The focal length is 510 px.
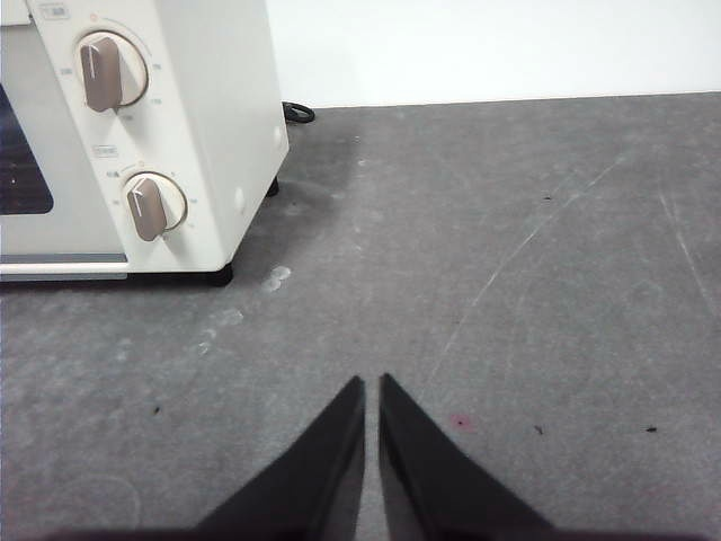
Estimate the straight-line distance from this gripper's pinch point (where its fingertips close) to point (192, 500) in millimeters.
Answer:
150

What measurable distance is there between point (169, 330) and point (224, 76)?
0.540 ft

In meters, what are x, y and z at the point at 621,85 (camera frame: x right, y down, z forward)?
(0.321, -0.235, 0.651)

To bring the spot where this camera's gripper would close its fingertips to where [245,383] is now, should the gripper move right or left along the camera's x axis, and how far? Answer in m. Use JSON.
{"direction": "left", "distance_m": 0.070}

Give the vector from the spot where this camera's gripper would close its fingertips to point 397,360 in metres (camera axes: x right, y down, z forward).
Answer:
(0.015, 0.023, 0.169)

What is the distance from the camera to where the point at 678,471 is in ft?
0.740

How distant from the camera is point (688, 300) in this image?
322 millimetres

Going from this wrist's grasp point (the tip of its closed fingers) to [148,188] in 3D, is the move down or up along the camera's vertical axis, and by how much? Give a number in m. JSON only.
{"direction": "up", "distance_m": 0.075}

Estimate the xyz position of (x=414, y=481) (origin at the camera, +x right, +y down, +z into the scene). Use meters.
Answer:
(0.007, 0.032, 0.076)

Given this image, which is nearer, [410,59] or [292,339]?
[292,339]

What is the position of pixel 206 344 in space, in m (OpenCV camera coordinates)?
(-0.099, 0.046, 0.311)

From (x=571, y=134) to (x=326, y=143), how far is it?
0.274m

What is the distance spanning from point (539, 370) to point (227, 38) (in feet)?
0.906

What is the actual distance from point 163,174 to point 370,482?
0.655 ft

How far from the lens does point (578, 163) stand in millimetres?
501

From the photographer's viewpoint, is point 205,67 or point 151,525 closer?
point 151,525

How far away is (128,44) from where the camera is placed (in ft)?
0.817

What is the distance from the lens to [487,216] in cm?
42.4

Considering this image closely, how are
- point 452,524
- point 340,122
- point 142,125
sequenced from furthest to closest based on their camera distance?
1. point 340,122
2. point 142,125
3. point 452,524

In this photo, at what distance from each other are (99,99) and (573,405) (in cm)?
28.0

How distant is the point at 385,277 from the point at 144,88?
0.618 feet

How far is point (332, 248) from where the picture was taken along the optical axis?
1.298 feet

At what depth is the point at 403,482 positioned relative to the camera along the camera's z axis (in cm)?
8.3

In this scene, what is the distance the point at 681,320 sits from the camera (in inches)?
12.07

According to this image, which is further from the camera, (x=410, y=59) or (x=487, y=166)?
(x=410, y=59)

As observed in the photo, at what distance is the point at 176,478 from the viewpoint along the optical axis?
23.7 cm

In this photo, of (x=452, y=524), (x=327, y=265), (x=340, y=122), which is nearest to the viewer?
(x=452, y=524)
